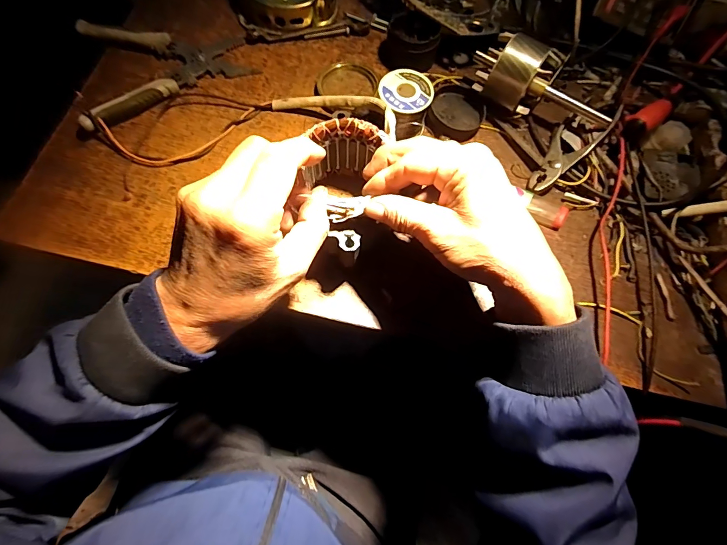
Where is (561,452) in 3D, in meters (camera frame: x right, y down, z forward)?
(0.122, 0.111, 0.230)

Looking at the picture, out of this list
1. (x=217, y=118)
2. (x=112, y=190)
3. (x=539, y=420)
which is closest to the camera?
(x=539, y=420)

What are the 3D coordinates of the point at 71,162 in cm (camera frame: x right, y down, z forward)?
(-28.5, -10.8, 36.5)

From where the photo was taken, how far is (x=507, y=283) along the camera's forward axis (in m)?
0.232

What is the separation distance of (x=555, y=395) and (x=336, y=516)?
39.3cm

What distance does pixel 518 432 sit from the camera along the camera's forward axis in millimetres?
237

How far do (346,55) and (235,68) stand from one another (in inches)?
5.02

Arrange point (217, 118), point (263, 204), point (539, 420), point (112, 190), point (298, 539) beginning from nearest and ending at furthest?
point (263, 204) → point (539, 420) → point (298, 539) → point (112, 190) → point (217, 118)

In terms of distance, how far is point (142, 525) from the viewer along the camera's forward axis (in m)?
0.275

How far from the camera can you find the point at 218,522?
0.306m

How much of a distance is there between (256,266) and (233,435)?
1.414ft

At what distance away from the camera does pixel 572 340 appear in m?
0.223

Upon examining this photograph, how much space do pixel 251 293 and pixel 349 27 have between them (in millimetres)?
368

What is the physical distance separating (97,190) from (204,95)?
0.146m

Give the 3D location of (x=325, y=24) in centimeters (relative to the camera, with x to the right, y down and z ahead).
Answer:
(-4.5, -29.2, 44.0)

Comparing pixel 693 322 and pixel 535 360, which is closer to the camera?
pixel 535 360

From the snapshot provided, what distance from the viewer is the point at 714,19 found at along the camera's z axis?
0.439 meters

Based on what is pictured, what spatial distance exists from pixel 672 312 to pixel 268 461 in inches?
19.73

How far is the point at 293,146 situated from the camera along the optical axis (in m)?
0.219

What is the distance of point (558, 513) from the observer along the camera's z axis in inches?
9.12

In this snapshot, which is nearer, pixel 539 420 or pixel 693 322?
pixel 539 420

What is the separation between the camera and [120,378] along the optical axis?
23.1cm

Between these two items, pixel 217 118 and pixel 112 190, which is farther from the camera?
pixel 217 118
